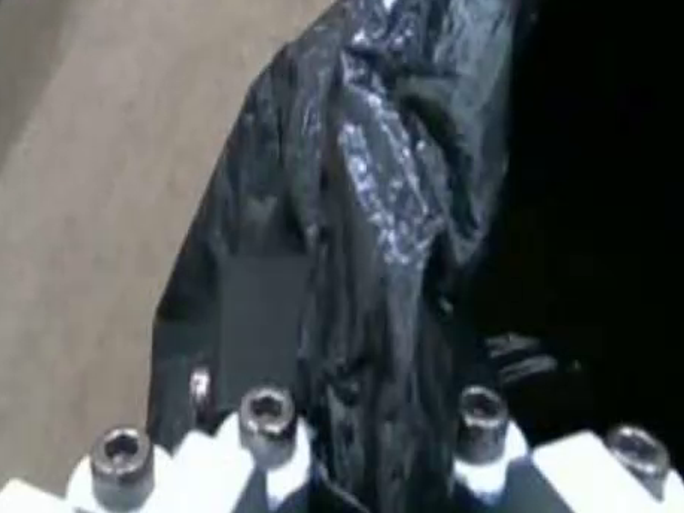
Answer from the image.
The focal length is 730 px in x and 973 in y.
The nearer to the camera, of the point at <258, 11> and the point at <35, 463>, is the point at <35, 463>.
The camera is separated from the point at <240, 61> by 68.2 cm.
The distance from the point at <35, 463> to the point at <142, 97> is 27.5 cm.
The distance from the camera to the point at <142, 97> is 65.1 cm.
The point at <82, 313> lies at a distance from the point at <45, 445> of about 8.4 cm.
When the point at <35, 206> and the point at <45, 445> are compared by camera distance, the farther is the point at <35, 206>.
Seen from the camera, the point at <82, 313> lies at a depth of 54.1 cm.
